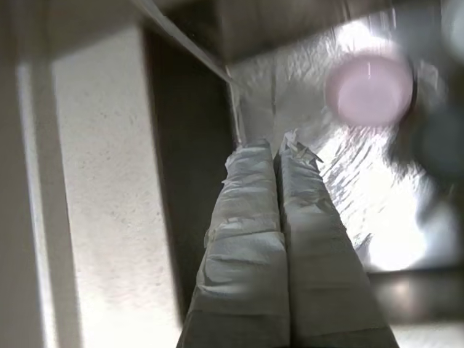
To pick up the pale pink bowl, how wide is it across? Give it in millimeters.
The pale pink bowl: about 121mm.
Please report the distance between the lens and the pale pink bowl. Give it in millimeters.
Around 585mm.
